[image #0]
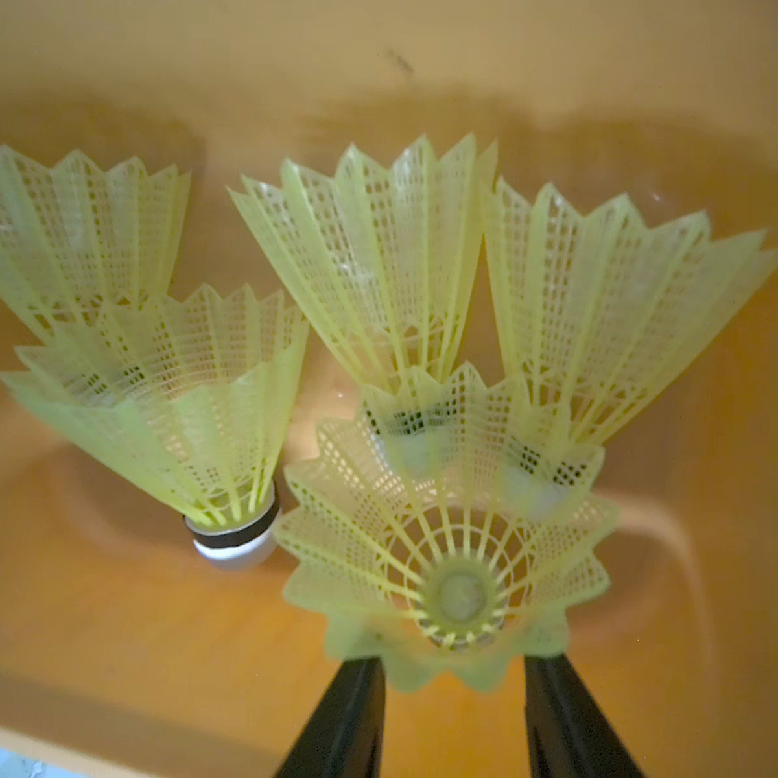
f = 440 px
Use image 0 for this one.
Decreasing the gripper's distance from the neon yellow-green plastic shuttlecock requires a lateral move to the left.
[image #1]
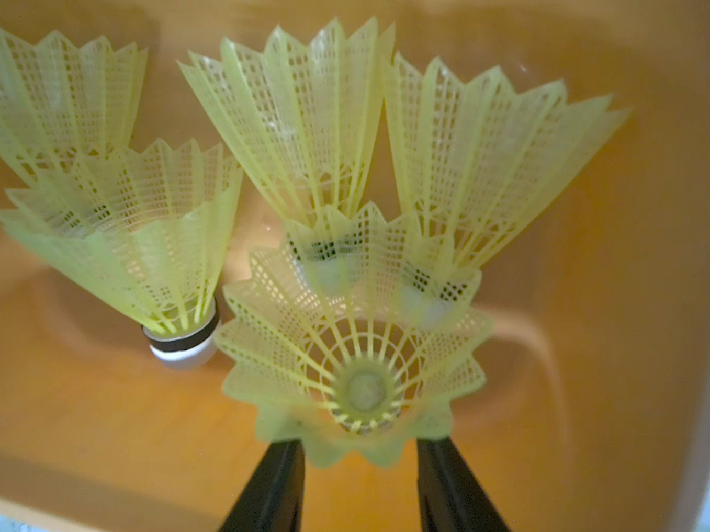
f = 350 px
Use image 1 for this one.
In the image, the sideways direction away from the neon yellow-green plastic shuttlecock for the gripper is right.
